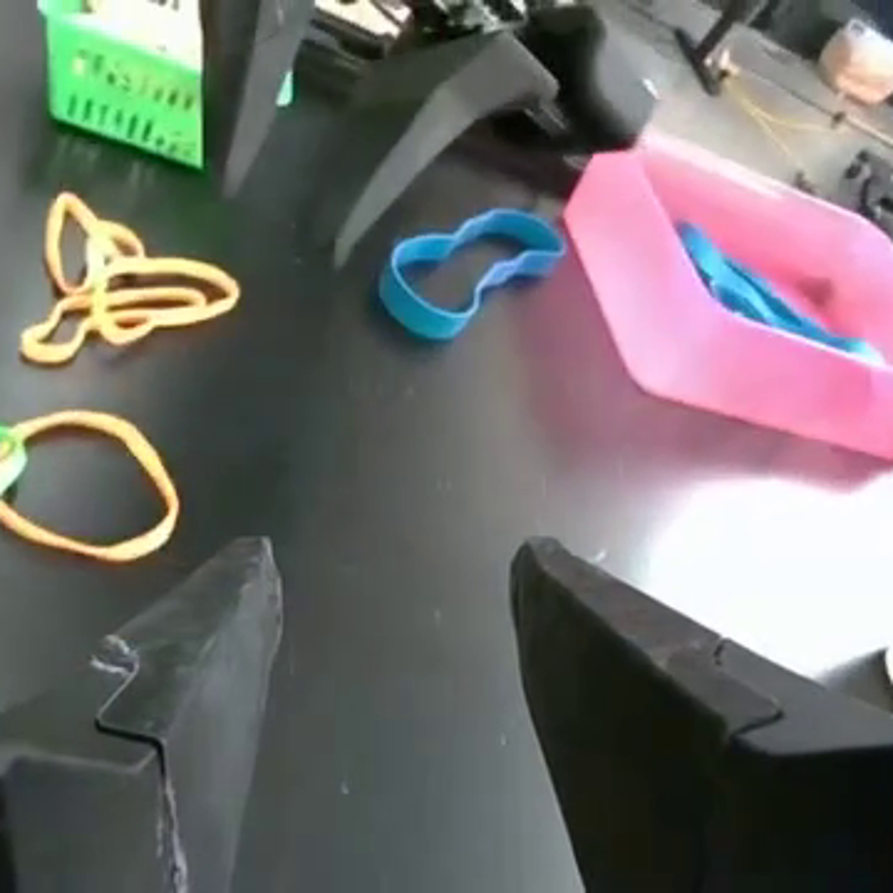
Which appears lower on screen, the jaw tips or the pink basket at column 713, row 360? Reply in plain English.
In the picture, the jaw tips appear lower than the pink basket at column 713, row 360.
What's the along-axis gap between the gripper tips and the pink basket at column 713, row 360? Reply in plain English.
0.315 meters in the pointing direction.
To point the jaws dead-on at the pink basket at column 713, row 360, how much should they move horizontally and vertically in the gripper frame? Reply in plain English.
Go 0.190 meters to the right and 0.053 meters down.
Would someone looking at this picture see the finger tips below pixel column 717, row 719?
No.
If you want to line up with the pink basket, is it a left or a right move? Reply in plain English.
I'm going with right.
